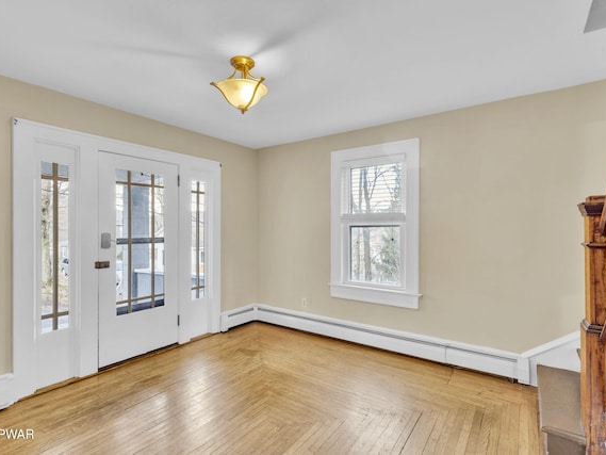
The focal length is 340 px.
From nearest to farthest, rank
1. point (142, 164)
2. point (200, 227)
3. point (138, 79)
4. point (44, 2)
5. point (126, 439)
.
1. point (44, 2)
2. point (126, 439)
3. point (138, 79)
4. point (142, 164)
5. point (200, 227)

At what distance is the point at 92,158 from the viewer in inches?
115

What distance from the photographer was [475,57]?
7.38 feet

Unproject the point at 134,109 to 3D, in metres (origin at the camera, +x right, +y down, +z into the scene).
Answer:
(-1.59, -1.12, 3.13)

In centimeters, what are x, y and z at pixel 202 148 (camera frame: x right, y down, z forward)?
(-119, -93, 395)

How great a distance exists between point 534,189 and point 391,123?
4.80 feet

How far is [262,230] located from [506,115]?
307 cm

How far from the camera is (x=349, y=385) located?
9.29ft

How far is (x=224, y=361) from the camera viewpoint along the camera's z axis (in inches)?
129

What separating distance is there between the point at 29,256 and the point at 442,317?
11.8ft

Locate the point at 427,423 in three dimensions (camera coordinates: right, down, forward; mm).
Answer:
(845, 1333, 2303)

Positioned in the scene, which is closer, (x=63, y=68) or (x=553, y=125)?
(x=63, y=68)

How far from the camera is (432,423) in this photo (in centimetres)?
230

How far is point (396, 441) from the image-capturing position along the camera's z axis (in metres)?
2.11

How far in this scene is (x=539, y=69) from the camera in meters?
2.43

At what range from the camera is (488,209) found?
10.0 feet

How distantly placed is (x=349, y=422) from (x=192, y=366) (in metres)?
1.62

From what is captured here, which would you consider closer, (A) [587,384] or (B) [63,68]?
(A) [587,384]

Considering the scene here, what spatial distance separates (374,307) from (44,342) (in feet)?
10.1

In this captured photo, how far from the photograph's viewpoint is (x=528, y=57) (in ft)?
7.40

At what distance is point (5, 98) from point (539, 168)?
420 centimetres

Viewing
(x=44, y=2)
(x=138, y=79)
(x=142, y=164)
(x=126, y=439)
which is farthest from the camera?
(x=142, y=164)
